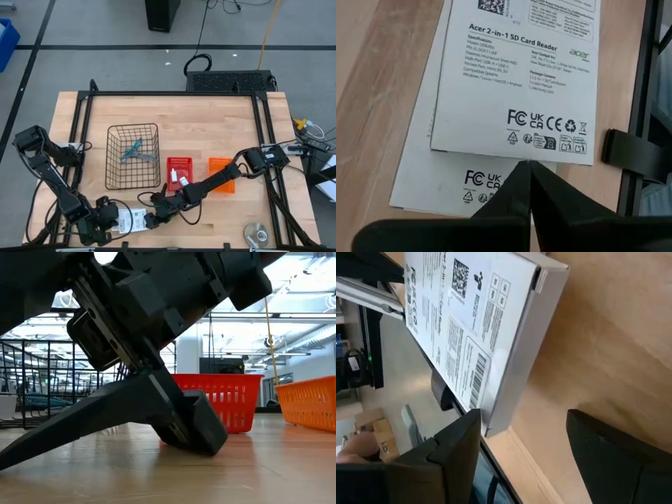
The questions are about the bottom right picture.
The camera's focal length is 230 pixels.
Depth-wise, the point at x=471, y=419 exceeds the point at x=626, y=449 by 0.025m.
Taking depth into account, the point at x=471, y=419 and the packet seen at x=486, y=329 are 0.037m apart.
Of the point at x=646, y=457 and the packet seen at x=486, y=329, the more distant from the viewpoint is the packet seen at x=486, y=329.
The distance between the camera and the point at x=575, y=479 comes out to 0.101m.
